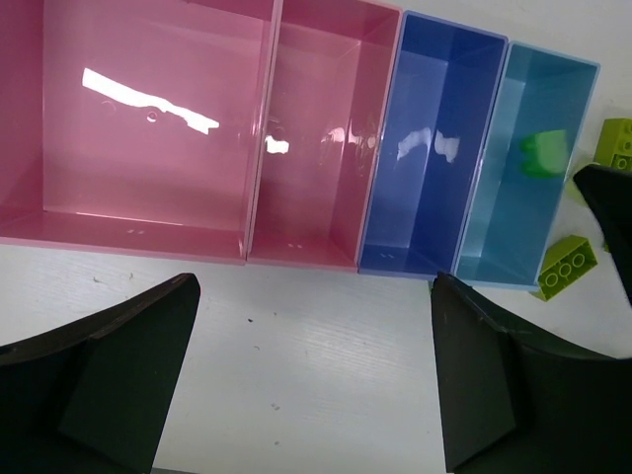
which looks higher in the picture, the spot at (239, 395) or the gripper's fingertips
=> The gripper's fingertips
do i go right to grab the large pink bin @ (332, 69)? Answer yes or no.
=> Yes
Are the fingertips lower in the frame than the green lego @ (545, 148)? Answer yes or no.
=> Yes
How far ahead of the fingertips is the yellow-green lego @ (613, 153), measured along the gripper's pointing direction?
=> About 0.203 metres
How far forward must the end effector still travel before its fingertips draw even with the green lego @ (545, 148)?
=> About 0.163 metres
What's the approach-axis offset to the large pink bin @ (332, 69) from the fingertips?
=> About 0.208 metres
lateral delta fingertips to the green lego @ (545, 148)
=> 0.182 metres right
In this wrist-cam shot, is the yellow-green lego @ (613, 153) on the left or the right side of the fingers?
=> Right
